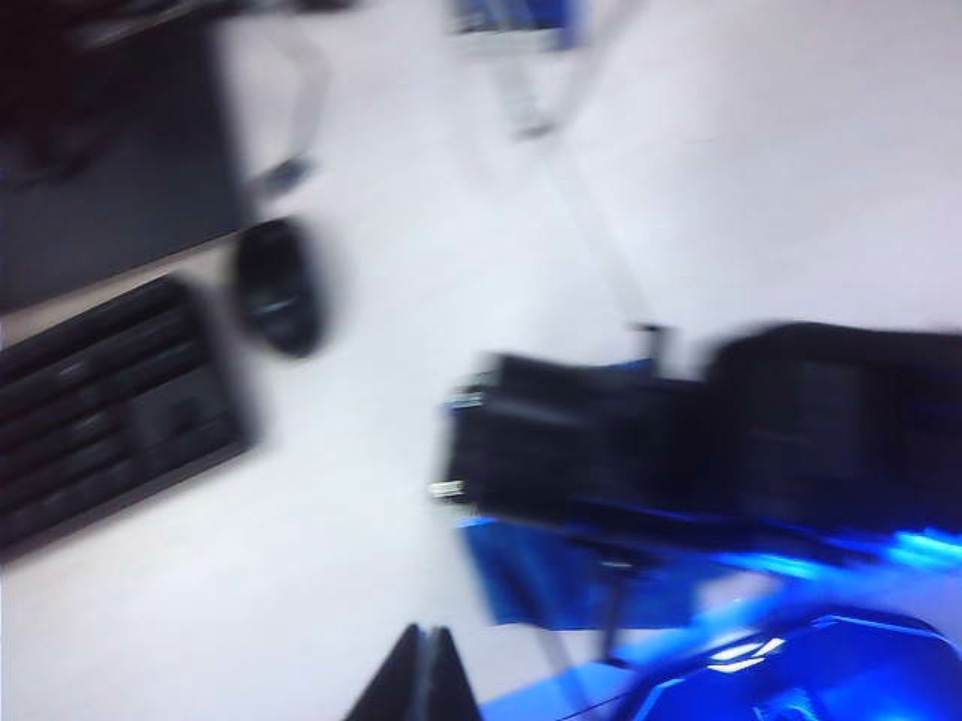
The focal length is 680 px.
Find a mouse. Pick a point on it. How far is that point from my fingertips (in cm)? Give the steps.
Where the fingertips would meet: at (427, 635), depth ≈ 9.5 cm
Mouse: at (281, 284), depth ≈ 47.3 cm
Ahead = object depth − fingertip depth = 47.3 − 9.5 = 37.8 cm
Right of the fingertips ≈ -13.7 cm
Down from the fingertips ≈ -9.2 cm
Straight-line distance = √(ahead² + right² + down²) = √(37.8² + (-13.7)² + (-9.2)²) = 41.2 cm
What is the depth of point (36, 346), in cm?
46.9
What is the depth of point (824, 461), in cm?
16.6
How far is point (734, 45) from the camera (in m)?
0.523
